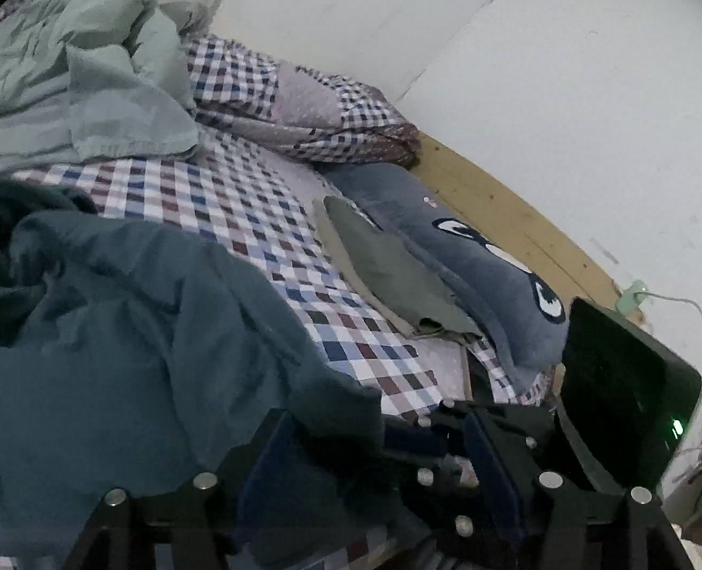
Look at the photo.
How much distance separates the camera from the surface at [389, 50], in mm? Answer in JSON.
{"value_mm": 1314}
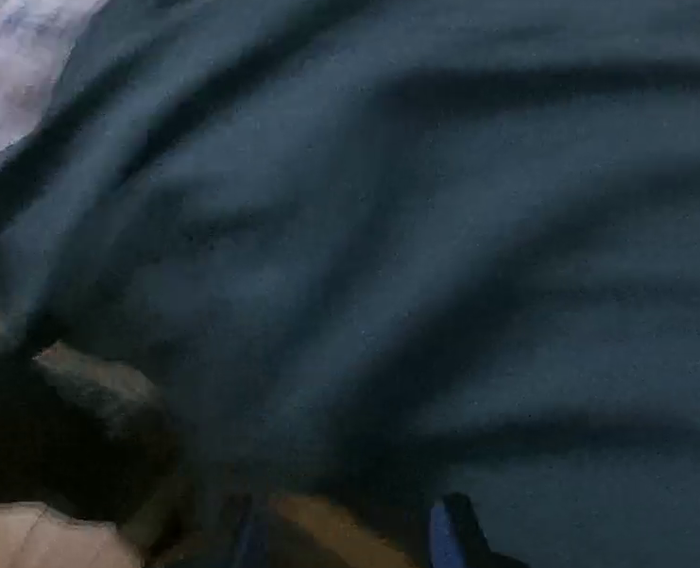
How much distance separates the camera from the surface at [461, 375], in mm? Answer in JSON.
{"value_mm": 176}
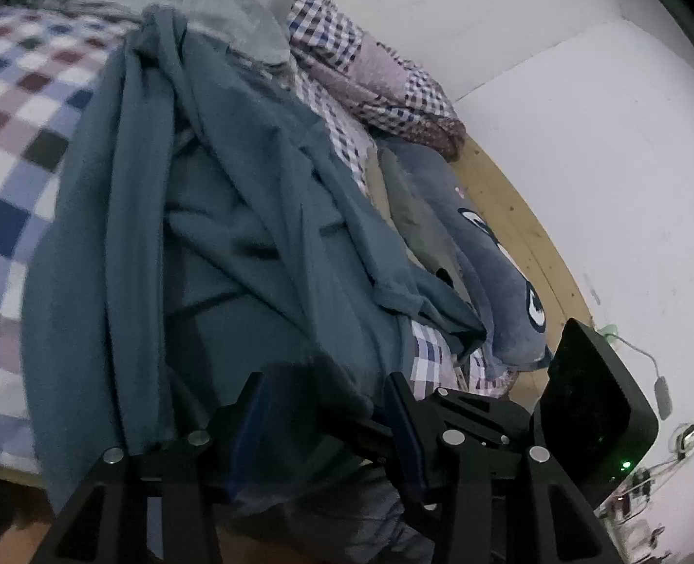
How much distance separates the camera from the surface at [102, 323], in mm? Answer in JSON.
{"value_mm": 80}
